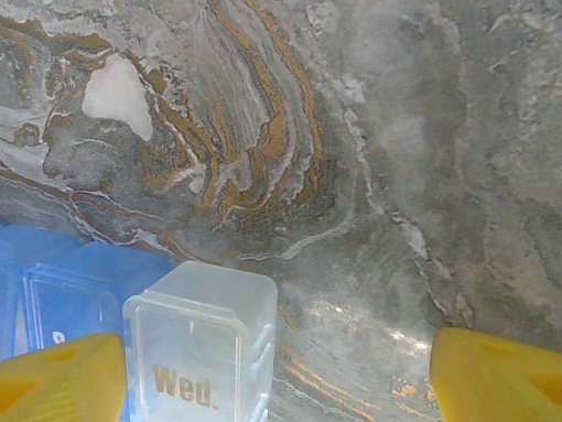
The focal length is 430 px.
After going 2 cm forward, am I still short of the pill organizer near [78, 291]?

no

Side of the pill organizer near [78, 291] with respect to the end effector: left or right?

left

